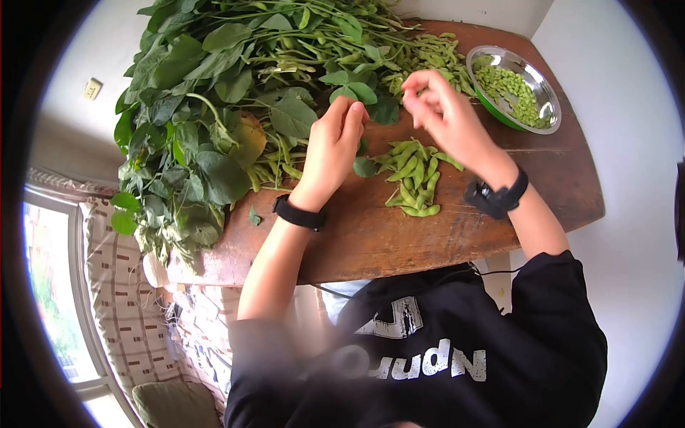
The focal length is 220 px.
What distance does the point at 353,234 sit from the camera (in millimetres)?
332

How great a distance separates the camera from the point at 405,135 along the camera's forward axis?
354mm

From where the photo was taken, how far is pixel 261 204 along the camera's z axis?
35.5cm

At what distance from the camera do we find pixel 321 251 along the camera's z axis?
1.082 feet

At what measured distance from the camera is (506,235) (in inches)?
12.02

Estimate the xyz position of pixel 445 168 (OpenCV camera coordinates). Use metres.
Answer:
(0.142, -0.072, 0.332)

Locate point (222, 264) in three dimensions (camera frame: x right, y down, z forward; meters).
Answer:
(-0.254, 0.097, 0.347)

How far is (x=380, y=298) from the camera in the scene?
42.5 centimetres

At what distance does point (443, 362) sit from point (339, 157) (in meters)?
0.247

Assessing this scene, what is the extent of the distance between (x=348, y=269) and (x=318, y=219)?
0.296 ft

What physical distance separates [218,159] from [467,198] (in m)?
0.368

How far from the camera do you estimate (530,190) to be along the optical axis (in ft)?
0.723

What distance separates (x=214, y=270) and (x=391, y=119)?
1.415 ft

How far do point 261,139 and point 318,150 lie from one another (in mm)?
132

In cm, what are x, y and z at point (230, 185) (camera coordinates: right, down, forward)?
(-19.2, -4.2, 28.9)

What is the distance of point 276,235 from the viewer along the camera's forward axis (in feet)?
0.849

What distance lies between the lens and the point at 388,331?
0.269m
